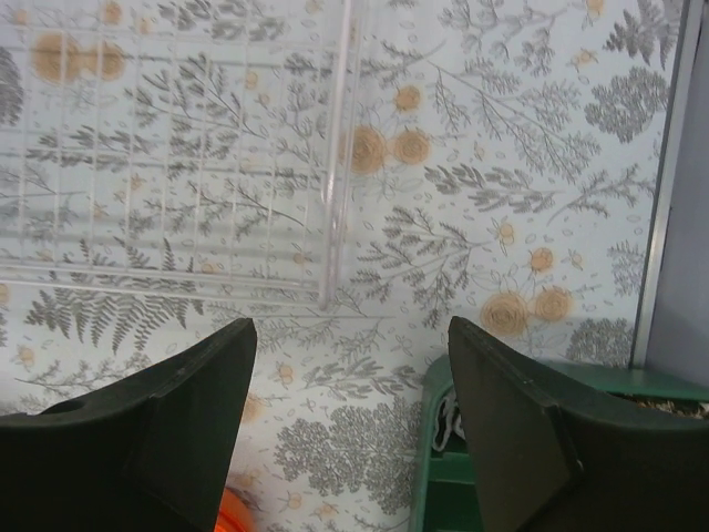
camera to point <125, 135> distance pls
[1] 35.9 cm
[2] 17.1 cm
[1] 35.9 cm

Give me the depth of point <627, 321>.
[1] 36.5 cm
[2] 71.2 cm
[1] 36.5 cm

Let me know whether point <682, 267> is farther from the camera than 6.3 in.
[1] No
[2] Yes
[2] Yes

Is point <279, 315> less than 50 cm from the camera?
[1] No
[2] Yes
[2] Yes

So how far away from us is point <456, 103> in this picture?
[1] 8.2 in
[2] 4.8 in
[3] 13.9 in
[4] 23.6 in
[3] 13.9 in

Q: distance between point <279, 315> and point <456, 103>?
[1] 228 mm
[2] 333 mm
[1] 228 mm

